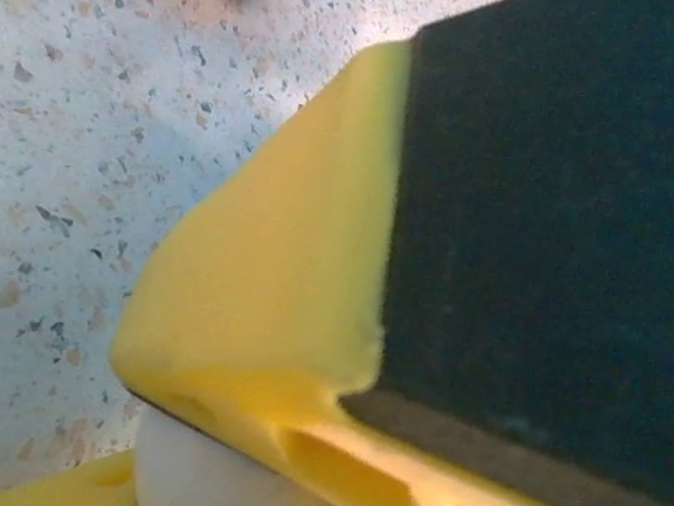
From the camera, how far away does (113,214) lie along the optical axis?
10.5 centimetres

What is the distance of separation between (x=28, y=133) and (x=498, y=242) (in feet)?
0.252

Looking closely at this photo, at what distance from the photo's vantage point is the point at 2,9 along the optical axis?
3.52 inches

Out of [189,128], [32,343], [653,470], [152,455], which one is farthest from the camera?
[189,128]

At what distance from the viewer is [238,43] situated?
0.462 feet

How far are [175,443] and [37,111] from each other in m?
0.059

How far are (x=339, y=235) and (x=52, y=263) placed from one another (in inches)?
2.52

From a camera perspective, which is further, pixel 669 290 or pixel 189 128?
pixel 189 128

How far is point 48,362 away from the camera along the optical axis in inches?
3.58

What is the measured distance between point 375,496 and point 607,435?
18 mm

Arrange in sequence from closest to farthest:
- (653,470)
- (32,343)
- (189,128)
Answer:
(653,470)
(32,343)
(189,128)

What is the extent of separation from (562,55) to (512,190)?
0.045 ft

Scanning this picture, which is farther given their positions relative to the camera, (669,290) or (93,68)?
(93,68)

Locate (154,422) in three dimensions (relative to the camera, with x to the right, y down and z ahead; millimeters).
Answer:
(-18, 17, 63)

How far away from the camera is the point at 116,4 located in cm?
11.0

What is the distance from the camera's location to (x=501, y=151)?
0.153 feet

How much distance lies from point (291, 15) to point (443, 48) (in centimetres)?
11.9

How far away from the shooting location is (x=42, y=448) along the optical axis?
8.9 centimetres

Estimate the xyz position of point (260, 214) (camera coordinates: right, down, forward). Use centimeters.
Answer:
(-0.7, -0.3, 5.4)

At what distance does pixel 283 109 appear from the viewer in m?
0.154

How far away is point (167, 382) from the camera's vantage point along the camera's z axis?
5.4cm

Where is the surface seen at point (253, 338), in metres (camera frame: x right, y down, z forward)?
(-0.006, 0.006, 0.046)

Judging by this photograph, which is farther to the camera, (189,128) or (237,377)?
(189,128)
